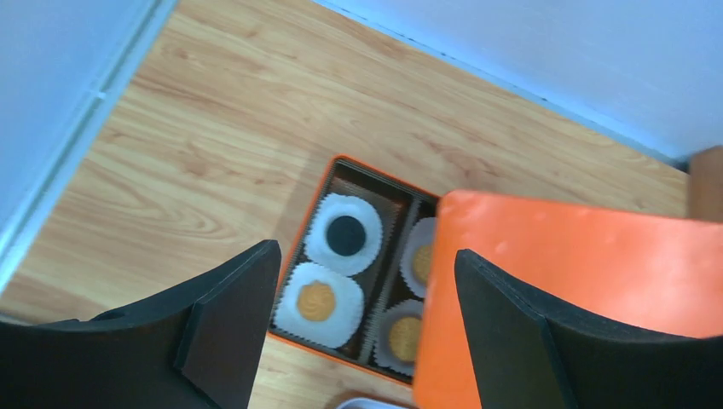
1. From the camera, how far is the spot at x=31, y=271 in millimeters? Just the number.
351
2. The spot at x=227, y=341 — depth in millimeters? Just the number.
98
3. Taking depth into account, what's the distance between the spot at x=402, y=154 and the spot at x=481, y=141 in millimeters? Just the number.
120
4. Can you tell me which is farther away, the spot at x=238, y=258 or the spot at x=402, y=154?
spot at x=402, y=154
5. Quick one: depth of the spot at x=649, y=262 in millimeters? Just the number.
272
